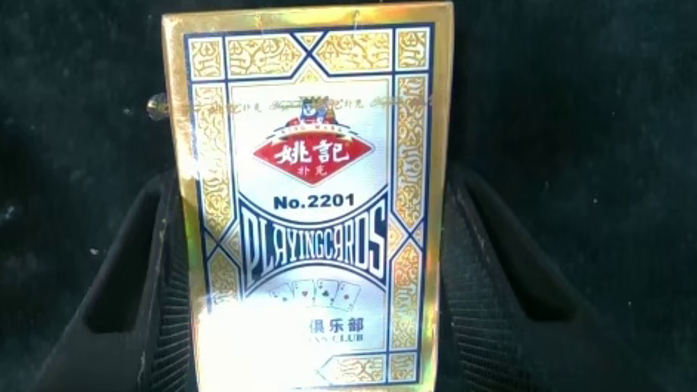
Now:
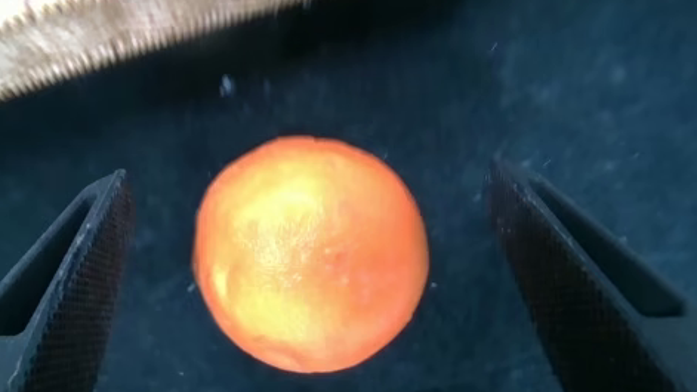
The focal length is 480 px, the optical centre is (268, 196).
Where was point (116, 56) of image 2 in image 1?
out of view
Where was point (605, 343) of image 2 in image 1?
on the gripper
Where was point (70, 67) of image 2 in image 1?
out of view
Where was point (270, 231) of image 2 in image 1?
out of view
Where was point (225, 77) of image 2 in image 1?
out of view
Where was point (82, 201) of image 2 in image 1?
on the gripper
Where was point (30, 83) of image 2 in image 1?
out of view
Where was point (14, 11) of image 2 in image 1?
out of view
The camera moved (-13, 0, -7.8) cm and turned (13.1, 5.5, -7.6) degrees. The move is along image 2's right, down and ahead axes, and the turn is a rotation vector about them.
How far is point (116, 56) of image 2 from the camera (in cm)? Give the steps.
Same point in image 1: out of view, so can't triangulate
Estimated depth ≈ 17.8 cm
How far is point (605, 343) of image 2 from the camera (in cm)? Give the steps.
Same point in image 1: it moves with the camera, so can't triangulate
Estimated depth ≈ 7.8 cm
